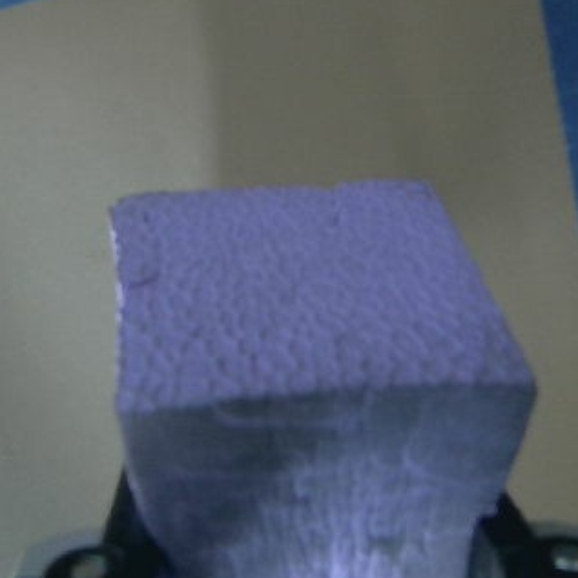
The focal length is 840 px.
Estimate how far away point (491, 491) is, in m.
0.126
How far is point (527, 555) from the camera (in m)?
0.114
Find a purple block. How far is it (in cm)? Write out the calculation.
Pixel: (327, 387)
Edges: (117, 401), (532, 390)
Size in the image = √((532 − 117)² + (401 − 390)²) = 415 px
Physical size ≈ 5.8 cm
Distance = focal length × physical size / size in the image = 840 × 5.8 / 415 = 11.7 cm
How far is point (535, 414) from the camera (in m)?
0.233
